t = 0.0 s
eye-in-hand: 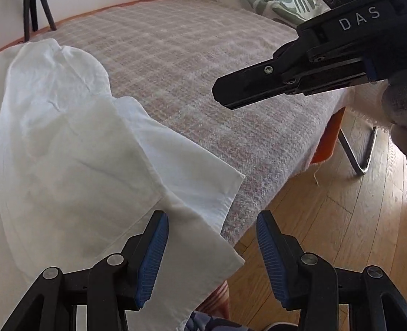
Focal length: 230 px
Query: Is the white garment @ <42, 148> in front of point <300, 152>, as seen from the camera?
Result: yes
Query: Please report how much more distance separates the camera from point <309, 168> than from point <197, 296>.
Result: About 585 millimeters further away.
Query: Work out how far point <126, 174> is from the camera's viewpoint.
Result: Somewhere near 139 millimeters.
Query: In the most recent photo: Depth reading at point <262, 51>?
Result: 341 millimeters.
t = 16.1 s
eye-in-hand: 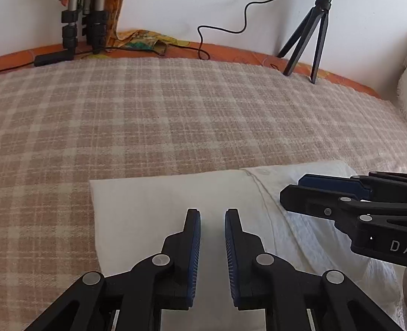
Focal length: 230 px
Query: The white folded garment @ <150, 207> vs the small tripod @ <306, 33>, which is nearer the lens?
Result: Closer: the white folded garment
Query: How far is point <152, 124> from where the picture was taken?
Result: Maybe 235 millimeters.
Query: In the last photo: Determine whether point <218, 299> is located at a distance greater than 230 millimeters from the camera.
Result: no
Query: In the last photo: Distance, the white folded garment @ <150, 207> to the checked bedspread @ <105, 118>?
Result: About 130 millimeters apart.
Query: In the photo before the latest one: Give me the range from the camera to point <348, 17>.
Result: Roughly 64 millimeters from the viewpoint.
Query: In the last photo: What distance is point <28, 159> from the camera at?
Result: Point <28, 159> sits about 173 millimeters away.
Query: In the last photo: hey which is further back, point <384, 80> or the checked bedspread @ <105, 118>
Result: My answer is point <384, 80>.
